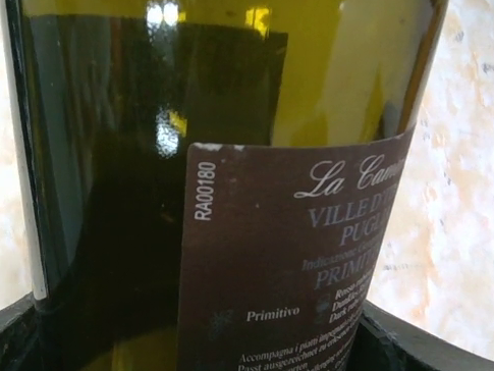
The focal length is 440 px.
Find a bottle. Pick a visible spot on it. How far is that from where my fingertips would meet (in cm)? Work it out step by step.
Where the fingertips would meet: pixel (196, 283), depth ~ 14.9 cm
Bottle: pixel (218, 89), depth ~ 5.4 cm
Ahead = object depth - fingertip depth = 5.4 - 14.9 = -9.5 cm
Right of the fingertips ~ 0.5 cm
Down from the fingertips ~ -3.7 cm
Total distance = sqrt(ahead**2 + right**2 + down**2) = sqrt((-9.5)**2 + 0.5**2 + (-3.7)**2) = 10.2 cm
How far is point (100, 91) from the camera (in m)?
0.057
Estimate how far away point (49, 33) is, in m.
0.057
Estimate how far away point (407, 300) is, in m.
0.230
